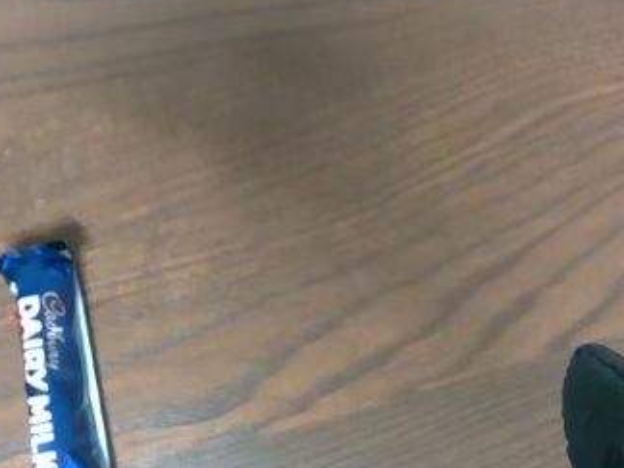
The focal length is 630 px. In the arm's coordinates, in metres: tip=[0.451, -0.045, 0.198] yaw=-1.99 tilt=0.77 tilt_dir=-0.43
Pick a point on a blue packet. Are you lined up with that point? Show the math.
Blue packet: at (72, 459)
Spot straight below the gripper: (244, 392)
Gap right in the image ≈ -0.071 m
Gap up in the image ≈ -0.027 m
Image right, in the arm's axes = (cos(yaw), sin(yaw)) = (cos(-1.99), sin(-1.99)) = (-0.407, -0.913)
Image up, in the arm's axes = (-sin(yaw), cos(yaw)) = (0.913, -0.407)
Move = gap right × image right + gap up × image up = -0.071 × (-0.407, -0.913) + (-0.027) × (0.913, -0.407) = (0.004, 0.076) m
Target = tip + move = (0.451, -0.045) + (0.004, 0.076) = (0.455, 0.031) m
Distance to move = √(0.004² + 0.076²) = 0.076 m
Lined up (within 0.02 m)? 0.076 ≥ 0.02, so no
